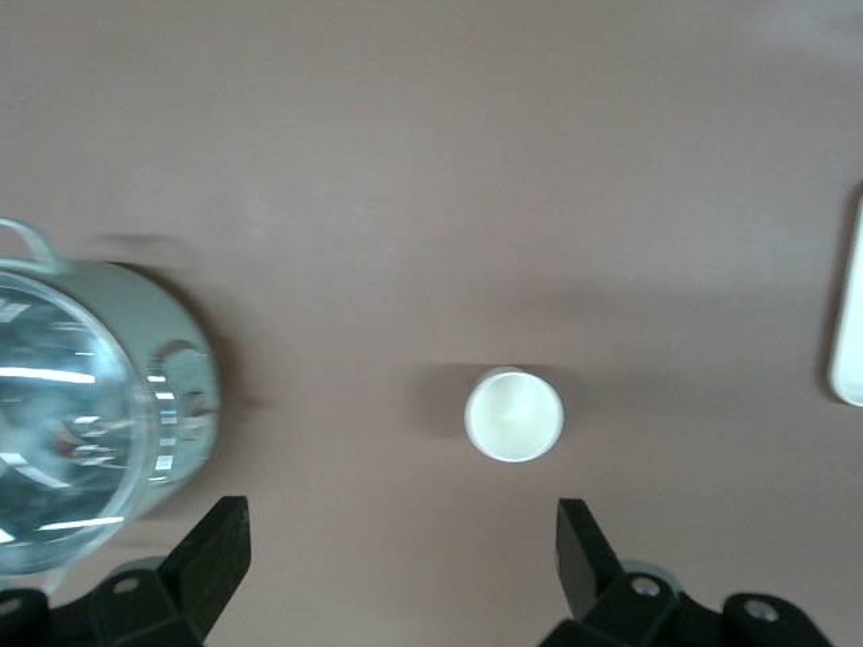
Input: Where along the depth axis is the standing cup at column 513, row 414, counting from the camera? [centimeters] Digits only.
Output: 45.5
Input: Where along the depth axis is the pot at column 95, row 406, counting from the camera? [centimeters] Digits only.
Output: 47.2
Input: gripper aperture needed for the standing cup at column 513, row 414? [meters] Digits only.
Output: 0.081
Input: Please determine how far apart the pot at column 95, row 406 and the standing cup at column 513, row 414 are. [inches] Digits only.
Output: 14.9
